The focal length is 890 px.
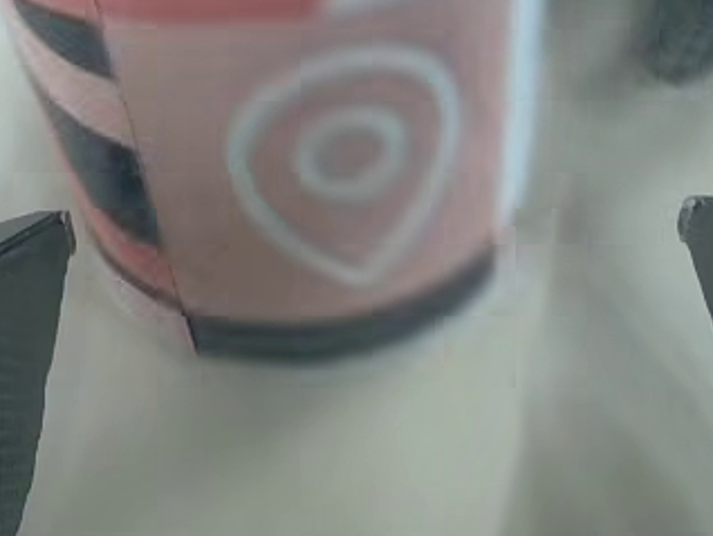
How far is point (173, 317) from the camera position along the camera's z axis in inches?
4.23

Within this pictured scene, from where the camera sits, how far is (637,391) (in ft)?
0.380

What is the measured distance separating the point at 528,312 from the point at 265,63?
0.198ft

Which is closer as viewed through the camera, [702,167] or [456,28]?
[456,28]

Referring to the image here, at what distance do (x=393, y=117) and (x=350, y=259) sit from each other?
0.019 metres

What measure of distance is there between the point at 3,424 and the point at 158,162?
29 millimetres

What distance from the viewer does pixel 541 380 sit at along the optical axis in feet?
0.384

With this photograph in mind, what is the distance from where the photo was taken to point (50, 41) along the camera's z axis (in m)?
0.081

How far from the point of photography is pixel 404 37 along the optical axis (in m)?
0.079

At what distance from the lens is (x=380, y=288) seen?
0.103 m

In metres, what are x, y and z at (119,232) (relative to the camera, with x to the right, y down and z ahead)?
(-0.027, -0.004, 0.099)

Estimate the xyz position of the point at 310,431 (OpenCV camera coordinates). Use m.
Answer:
(-0.006, 0.020, 0.112)

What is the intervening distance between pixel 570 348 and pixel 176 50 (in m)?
0.069

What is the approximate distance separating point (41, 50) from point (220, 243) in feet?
0.089

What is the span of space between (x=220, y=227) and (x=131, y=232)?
0.46 inches

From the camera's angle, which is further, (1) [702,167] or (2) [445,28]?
(1) [702,167]

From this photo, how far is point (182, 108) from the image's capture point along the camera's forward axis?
0.082m

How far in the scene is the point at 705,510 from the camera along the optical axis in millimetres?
105

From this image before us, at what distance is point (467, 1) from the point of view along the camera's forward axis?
0.080 m

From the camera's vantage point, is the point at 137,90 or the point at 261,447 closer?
the point at 137,90

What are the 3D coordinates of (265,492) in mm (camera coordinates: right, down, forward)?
(-11, 27, 107)
